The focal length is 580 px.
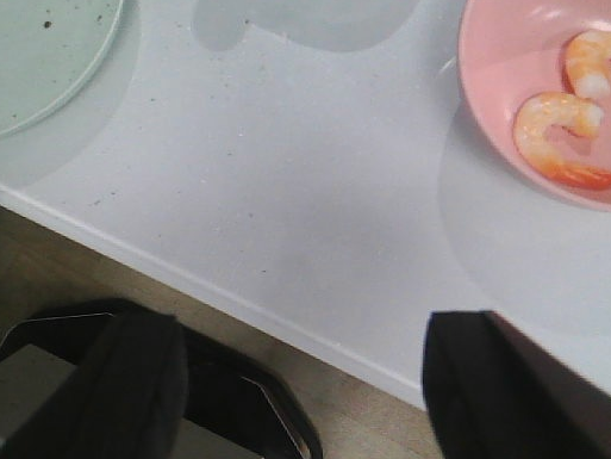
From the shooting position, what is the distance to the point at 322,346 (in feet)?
0.950

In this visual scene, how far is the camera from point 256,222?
29.9 cm

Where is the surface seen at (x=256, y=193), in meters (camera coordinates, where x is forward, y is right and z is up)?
(0.301, -0.025, 0.018)

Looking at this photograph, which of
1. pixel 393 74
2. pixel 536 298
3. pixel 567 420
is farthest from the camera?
pixel 393 74

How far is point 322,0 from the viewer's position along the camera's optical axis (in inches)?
12.47

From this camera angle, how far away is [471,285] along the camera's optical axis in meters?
0.291

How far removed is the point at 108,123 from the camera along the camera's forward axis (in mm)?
308

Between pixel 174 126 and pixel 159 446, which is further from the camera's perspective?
pixel 174 126

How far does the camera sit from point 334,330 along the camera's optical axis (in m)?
0.290

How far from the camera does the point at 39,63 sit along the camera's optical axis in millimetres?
310

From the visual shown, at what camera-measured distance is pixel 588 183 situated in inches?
10.99

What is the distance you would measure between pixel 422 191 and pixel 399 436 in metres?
0.864

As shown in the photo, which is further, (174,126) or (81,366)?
(174,126)

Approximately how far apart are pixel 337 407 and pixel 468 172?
33.55 inches

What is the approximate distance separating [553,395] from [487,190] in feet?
0.749

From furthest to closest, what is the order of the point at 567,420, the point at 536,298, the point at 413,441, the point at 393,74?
the point at 413,441, the point at 393,74, the point at 536,298, the point at 567,420

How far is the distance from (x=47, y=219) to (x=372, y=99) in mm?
181

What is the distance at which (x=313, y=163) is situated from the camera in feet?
0.994

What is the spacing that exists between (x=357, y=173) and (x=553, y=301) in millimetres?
112

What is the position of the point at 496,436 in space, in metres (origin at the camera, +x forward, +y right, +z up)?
(0.082, 0.026, -0.028)

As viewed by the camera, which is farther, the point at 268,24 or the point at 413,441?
the point at 413,441

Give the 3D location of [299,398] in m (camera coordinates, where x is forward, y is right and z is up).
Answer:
(1.082, -0.011, -0.305)

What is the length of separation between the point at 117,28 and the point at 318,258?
0.161 meters
